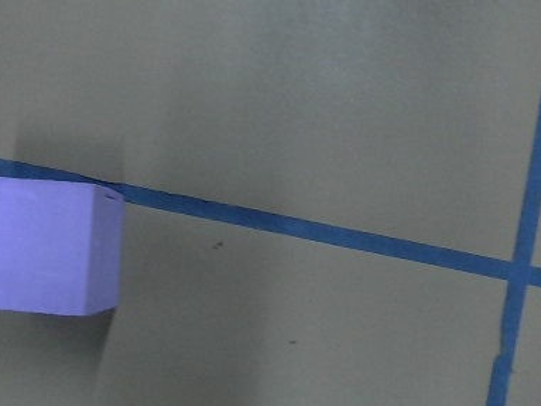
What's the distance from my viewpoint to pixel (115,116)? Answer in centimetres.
I'd estimate 35.3cm.
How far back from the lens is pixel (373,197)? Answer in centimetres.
The camera is 35.0cm from pixel (373,197).
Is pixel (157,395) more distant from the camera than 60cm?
no
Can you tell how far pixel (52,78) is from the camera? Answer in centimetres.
Close to 35.5cm.
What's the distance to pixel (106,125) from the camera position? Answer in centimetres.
That's 35.3cm.
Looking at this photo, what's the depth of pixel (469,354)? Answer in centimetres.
Around 34.4cm.
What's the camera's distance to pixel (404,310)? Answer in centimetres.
Close to 34.5cm.
